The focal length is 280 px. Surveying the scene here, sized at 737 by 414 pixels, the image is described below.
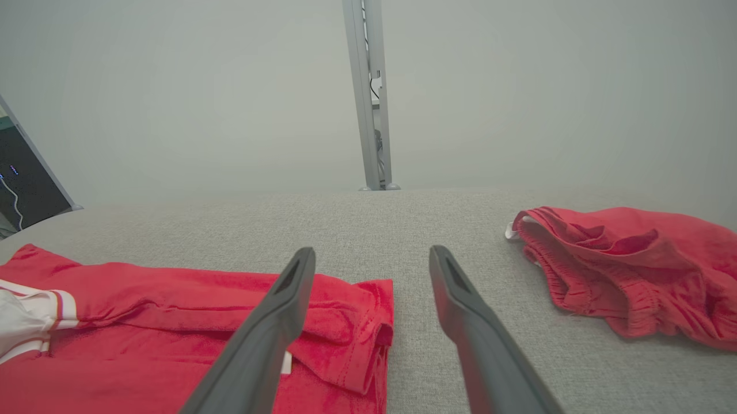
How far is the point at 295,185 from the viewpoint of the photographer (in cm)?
76.5

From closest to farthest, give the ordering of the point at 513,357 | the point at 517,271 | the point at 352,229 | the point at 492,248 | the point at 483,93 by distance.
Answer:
the point at 513,357 → the point at 517,271 → the point at 492,248 → the point at 352,229 → the point at 483,93

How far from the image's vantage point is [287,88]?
640mm

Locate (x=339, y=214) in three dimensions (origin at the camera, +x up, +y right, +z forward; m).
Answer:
(0.020, -0.036, 0.370)

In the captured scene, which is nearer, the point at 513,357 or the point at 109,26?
the point at 513,357

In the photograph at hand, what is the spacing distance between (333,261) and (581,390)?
0.693ft

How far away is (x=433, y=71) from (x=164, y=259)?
0.59m

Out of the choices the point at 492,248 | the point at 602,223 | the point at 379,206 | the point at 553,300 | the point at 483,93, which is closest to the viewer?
the point at 602,223

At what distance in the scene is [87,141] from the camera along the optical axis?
30.19 inches

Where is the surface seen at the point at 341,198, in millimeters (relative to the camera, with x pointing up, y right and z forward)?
(45, -38, 419)

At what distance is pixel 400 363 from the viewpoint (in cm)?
18.9

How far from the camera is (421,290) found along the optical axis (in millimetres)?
240

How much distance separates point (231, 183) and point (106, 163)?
37.8 centimetres

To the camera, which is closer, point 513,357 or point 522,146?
point 513,357

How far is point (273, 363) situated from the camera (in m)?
0.07

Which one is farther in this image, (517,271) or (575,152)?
(575,152)

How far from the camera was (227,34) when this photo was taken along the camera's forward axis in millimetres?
596

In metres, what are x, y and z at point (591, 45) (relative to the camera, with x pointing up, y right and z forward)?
(0.356, 0.432, 0.526)

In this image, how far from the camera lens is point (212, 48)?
61.2cm

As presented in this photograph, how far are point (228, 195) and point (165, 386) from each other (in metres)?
0.71

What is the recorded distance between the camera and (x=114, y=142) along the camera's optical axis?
759 mm

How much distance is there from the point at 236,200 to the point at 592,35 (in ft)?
2.36

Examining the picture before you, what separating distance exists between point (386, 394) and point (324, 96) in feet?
2.05
